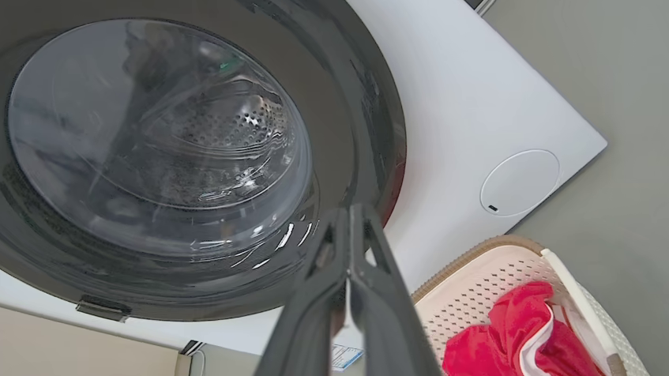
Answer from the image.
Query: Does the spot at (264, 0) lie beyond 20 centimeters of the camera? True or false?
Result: true
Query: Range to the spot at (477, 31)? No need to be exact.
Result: roughly 41 centimeters
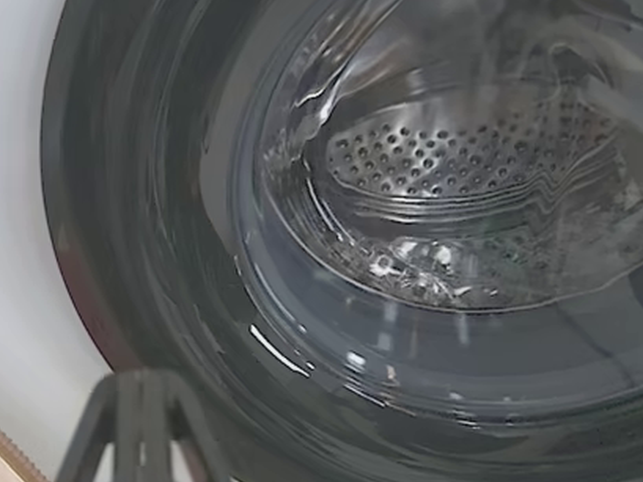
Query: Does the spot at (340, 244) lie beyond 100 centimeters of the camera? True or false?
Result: false
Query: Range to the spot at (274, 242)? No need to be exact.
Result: roughly 53 centimeters
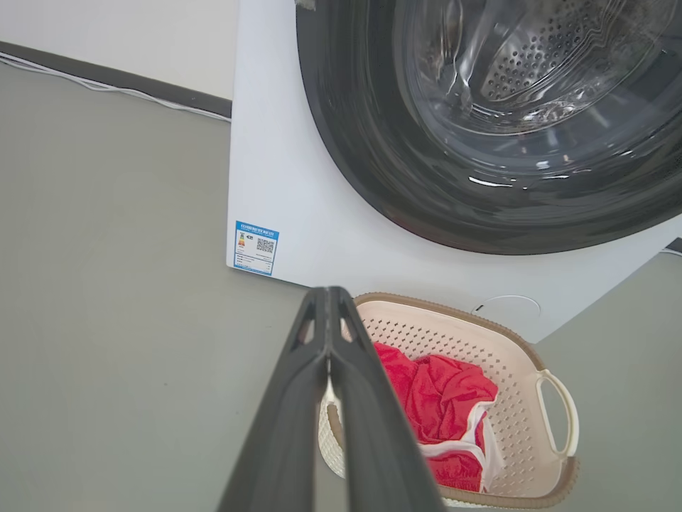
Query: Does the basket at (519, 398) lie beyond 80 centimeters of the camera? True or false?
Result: false
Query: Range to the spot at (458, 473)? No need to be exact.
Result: roughly 43 centimeters
